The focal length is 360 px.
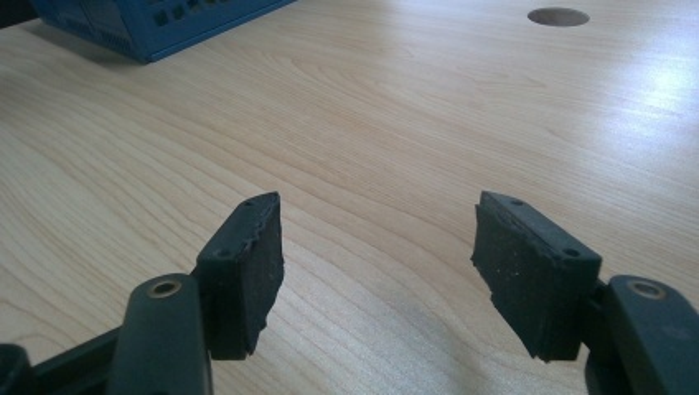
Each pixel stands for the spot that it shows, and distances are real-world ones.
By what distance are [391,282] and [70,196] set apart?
7.11 inches

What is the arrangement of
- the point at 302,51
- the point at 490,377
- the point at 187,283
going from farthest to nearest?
the point at 302,51
the point at 490,377
the point at 187,283

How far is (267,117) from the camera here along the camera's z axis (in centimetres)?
23.6

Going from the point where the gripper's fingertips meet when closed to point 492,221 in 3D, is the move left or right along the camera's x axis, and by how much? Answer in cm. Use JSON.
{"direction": "right", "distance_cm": 2.7}

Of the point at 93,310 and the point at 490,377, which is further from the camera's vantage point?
the point at 93,310

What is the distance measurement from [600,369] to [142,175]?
0.218 metres

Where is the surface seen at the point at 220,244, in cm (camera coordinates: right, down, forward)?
(-2.6, 1.0, 7.2)

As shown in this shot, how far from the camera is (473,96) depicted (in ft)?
0.769

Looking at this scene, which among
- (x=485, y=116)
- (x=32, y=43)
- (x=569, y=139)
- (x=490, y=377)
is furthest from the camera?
(x=32, y=43)

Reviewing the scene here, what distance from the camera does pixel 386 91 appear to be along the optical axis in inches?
9.76

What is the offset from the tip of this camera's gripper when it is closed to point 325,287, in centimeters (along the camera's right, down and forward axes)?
(-1.8, 2.9, 2.9)

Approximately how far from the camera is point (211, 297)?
0.222 ft

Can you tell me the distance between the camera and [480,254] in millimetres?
98

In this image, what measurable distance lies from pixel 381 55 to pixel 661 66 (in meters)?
0.195

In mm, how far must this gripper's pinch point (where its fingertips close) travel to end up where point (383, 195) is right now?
64

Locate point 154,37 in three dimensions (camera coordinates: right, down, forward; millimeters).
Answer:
(-170, -140, 311)

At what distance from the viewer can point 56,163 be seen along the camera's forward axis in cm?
21.7

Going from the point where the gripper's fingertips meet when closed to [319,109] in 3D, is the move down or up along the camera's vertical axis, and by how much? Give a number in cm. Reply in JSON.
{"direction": "up", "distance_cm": 6.5}

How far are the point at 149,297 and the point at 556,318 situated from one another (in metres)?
0.076

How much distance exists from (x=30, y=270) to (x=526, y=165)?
24.0 centimetres

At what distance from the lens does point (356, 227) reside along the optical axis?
0.162 meters

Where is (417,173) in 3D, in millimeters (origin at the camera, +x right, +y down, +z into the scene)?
(36, -12, 185)

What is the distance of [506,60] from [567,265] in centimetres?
24.4

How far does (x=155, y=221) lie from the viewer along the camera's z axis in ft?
0.575

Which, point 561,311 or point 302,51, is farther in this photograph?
point 302,51

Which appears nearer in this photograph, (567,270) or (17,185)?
(567,270)

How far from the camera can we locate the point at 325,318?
132 millimetres
